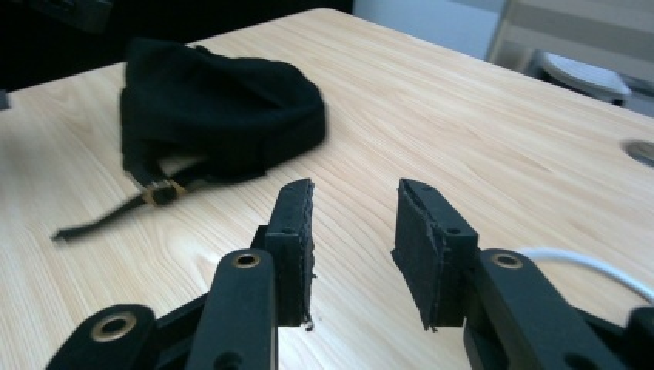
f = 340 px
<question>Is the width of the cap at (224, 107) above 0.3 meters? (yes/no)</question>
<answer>no</answer>
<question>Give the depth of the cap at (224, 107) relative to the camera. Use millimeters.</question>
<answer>274 millimeters</answer>
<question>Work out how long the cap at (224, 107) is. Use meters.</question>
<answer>0.173 meters</answer>
